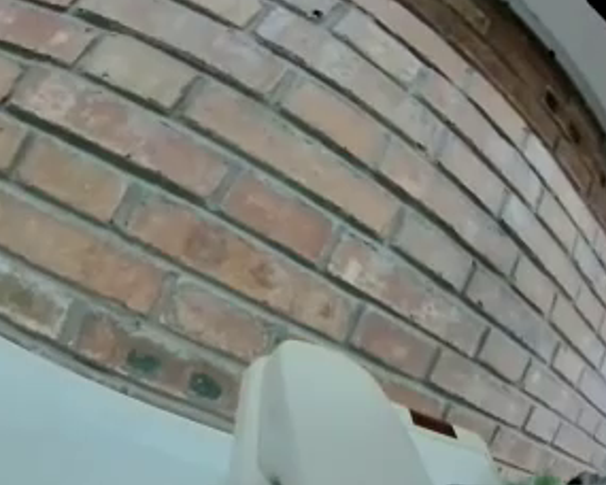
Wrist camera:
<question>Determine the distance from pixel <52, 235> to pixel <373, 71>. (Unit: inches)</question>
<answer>13.9 in.</answer>
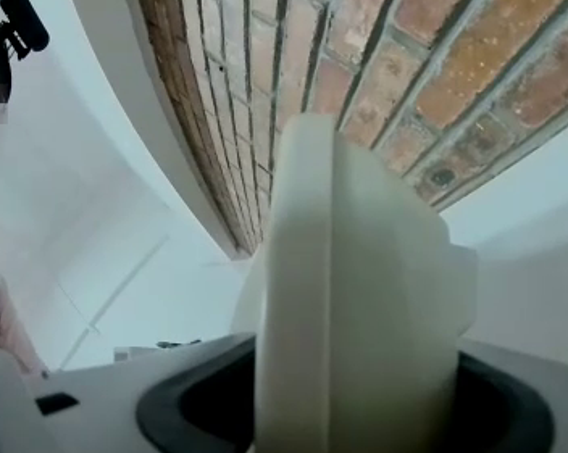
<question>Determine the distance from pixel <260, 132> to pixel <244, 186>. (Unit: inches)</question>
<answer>13.3 in.</answer>
